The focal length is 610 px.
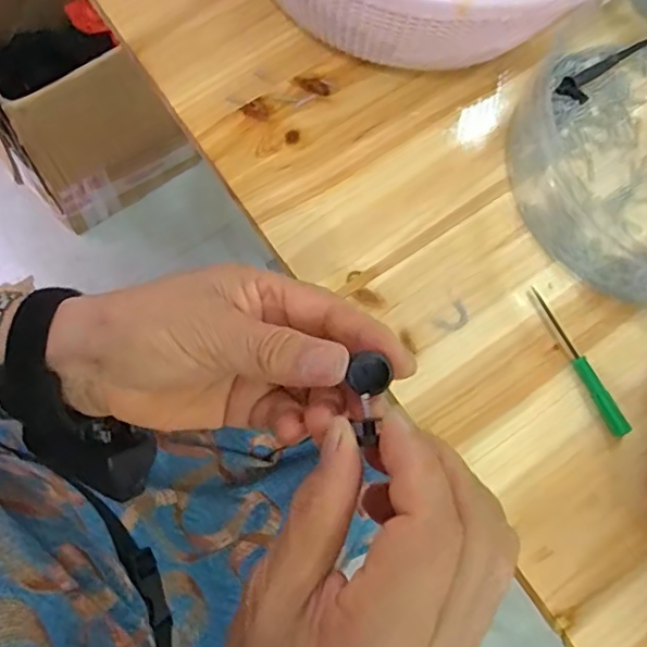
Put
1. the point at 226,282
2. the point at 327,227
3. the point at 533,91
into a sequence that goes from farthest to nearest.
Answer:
the point at 533,91 → the point at 327,227 → the point at 226,282

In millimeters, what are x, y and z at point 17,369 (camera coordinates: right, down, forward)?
(-136, 20, 263)

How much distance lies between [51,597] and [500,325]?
0.930 ft

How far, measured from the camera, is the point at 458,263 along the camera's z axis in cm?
38.6

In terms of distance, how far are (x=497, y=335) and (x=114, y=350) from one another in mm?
229

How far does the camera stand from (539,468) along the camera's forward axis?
0.352 m

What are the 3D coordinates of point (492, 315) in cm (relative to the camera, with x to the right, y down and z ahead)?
(10.0, -0.4, 37.7)

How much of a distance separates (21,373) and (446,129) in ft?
0.982

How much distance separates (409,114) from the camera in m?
0.415

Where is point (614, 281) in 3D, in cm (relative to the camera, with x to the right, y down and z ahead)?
(17.5, -2.4, 38.7)

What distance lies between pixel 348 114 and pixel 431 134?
0.180 feet

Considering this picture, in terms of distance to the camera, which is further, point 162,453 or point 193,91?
point 162,453

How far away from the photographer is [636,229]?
1.308 feet

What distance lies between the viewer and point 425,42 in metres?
0.375

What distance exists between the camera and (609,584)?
1.116 ft

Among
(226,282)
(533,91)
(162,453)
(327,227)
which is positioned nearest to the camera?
(226,282)

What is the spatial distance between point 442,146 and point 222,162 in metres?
0.141

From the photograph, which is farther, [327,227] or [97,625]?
[327,227]

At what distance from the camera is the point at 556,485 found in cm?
35.0

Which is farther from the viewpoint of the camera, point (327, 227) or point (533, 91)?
point (533, 91)

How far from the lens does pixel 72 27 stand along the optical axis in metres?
1.217

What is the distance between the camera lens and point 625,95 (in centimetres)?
42.9

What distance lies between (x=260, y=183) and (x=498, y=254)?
15.4cm
